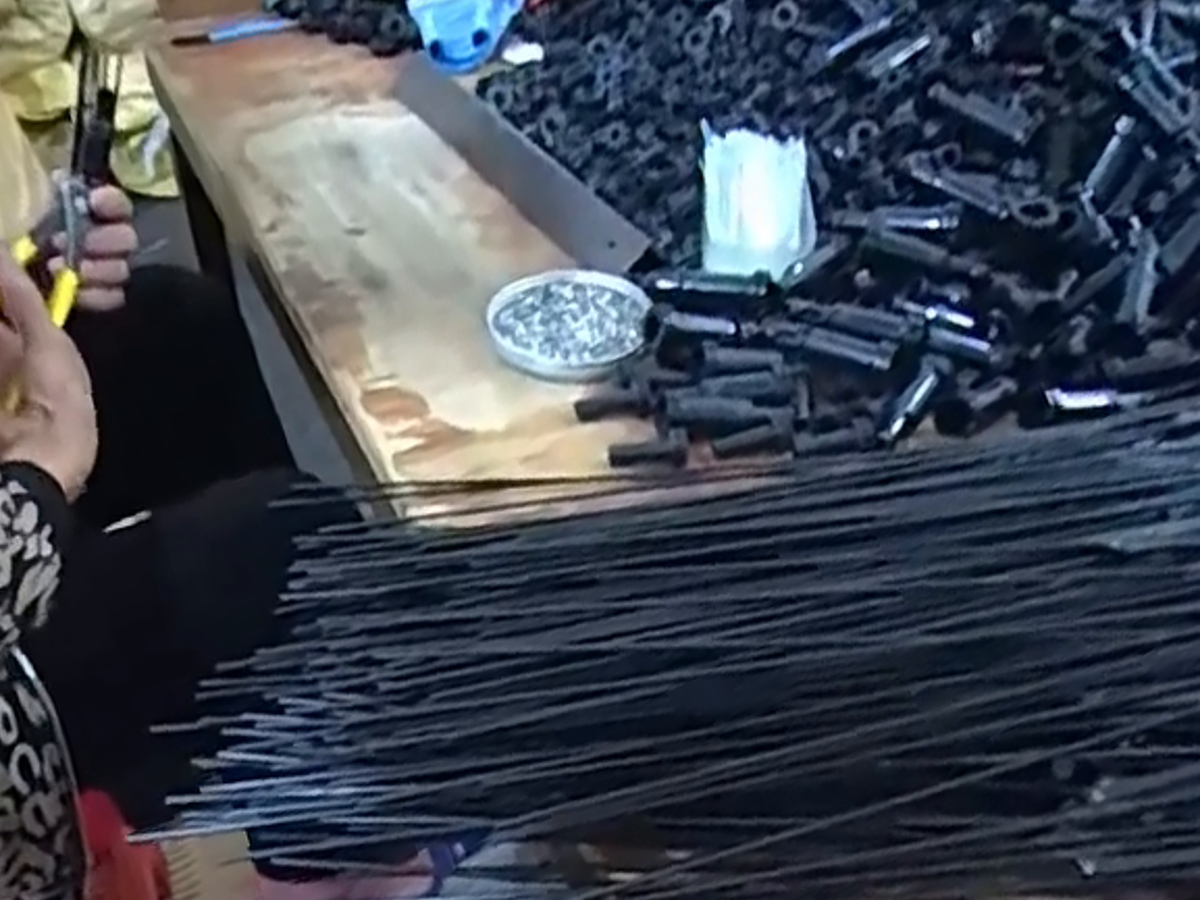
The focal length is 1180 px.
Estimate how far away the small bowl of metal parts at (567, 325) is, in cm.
64.8
